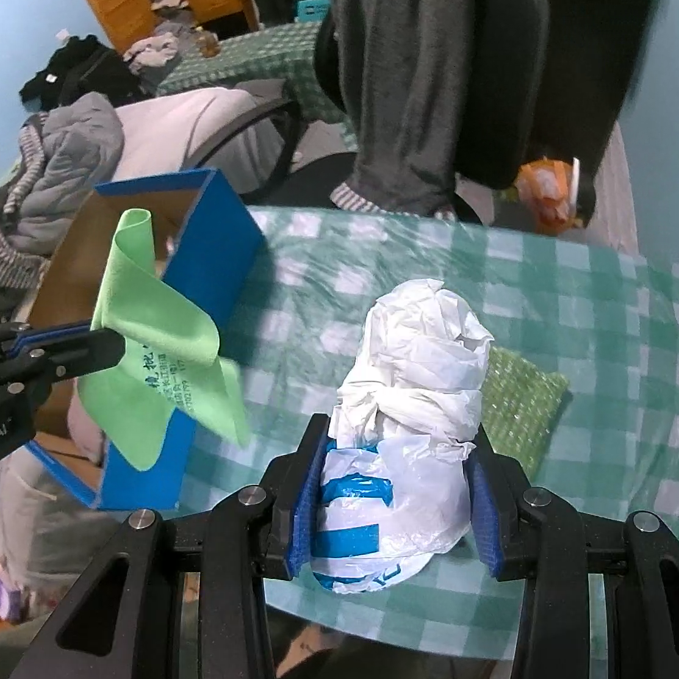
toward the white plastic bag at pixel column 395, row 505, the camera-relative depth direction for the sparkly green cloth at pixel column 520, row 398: closer
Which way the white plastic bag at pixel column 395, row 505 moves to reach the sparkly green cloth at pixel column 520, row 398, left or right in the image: right.
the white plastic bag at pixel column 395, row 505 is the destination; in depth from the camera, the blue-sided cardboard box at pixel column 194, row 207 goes closer
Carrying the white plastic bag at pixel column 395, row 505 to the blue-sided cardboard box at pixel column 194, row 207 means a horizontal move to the left in the frame.
